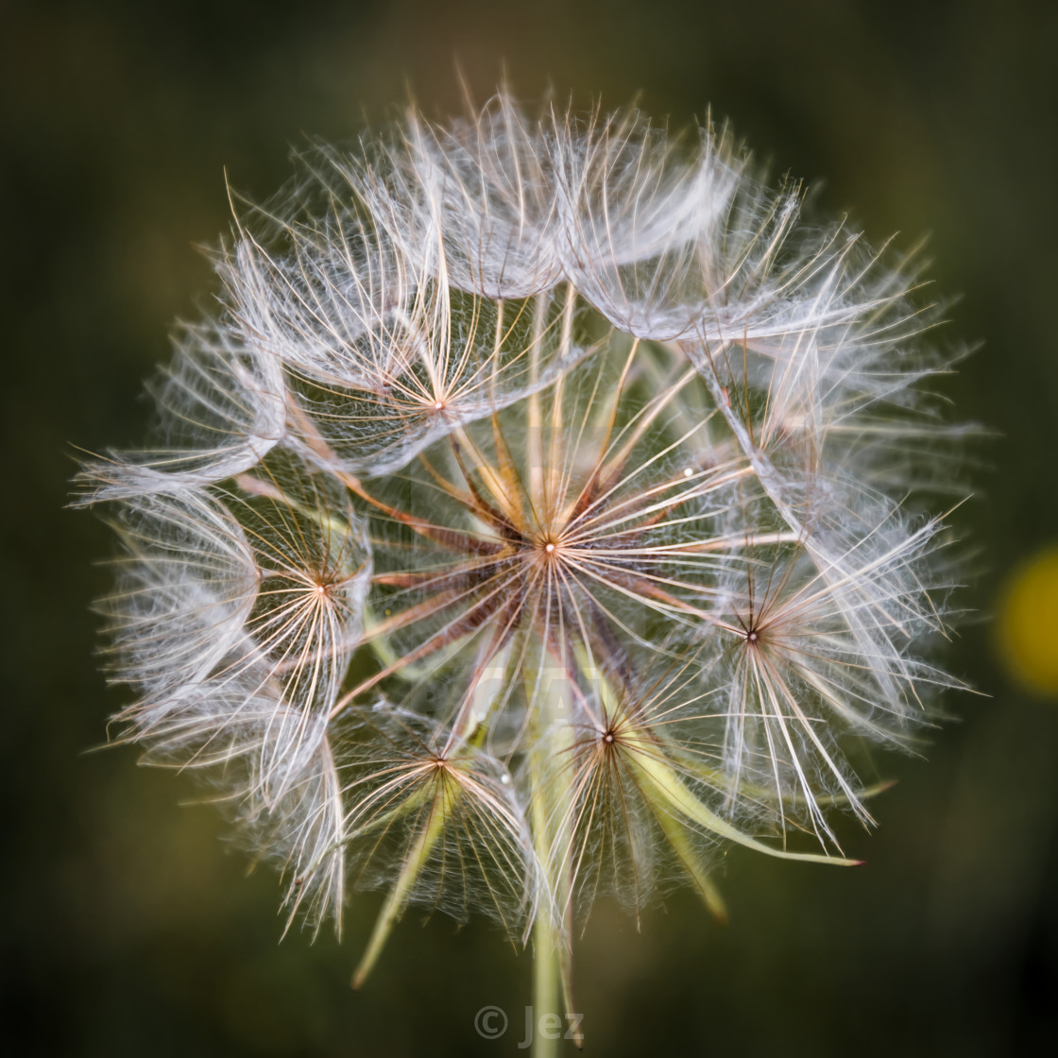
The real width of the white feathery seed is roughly 3.1 in.
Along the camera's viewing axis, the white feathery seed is 4.1 in out.
